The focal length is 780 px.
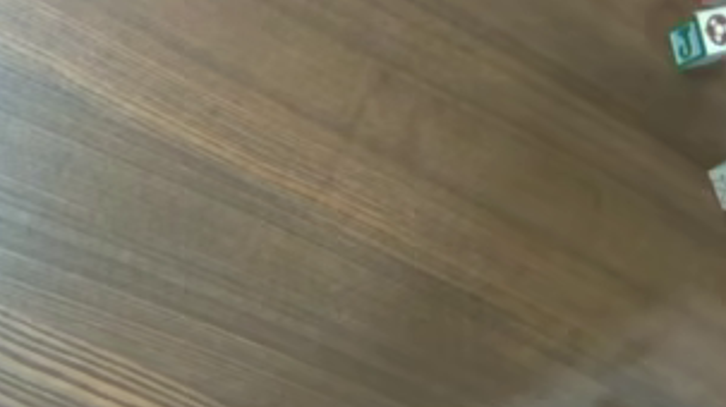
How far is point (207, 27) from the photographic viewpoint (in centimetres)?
45.6

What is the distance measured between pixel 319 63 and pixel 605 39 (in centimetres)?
20.2

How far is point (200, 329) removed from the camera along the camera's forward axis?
420mm

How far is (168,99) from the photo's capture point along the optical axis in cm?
44.0

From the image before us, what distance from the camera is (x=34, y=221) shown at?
0.405m

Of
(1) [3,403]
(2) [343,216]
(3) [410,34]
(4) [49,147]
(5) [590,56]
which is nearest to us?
(1) [3,403]

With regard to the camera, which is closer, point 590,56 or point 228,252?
point 228,252

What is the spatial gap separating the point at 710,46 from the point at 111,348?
1.390 feet

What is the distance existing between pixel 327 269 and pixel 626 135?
9.04 inches

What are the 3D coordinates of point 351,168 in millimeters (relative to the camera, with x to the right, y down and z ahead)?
(-8, -20, 467)

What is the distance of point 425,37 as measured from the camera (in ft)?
1.639

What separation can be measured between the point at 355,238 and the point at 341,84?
9.2 centimetres

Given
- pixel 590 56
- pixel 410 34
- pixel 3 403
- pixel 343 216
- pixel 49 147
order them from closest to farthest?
pixel 3 403 < pixel 49 147 < pixel 343 216 < pixel 410 34 < pixel 590 56

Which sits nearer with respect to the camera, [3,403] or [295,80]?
[3,403]

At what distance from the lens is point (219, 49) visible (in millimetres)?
455

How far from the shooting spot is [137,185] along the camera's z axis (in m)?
0.425

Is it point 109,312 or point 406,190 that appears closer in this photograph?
point 109,312

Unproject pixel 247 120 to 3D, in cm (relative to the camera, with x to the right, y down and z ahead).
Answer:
(-6.6, -4.6, 45.3)

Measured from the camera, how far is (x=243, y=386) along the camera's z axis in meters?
0.421

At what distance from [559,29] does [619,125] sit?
0.075 metres

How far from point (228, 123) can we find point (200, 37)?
5.2 centimetres

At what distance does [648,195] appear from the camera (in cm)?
53.0

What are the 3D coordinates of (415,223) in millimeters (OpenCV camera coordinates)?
(31, 13, 473)
